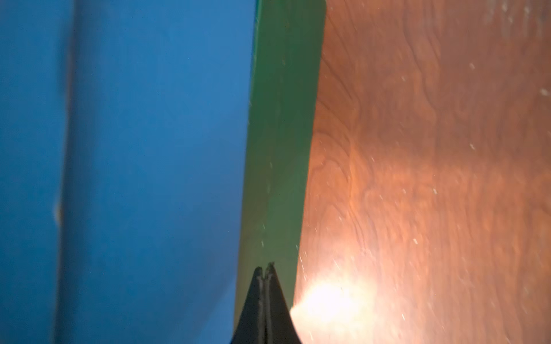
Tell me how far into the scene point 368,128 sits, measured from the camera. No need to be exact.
19 centimetres

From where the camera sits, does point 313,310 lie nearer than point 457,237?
nope

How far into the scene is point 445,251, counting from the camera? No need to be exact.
16 centimetres

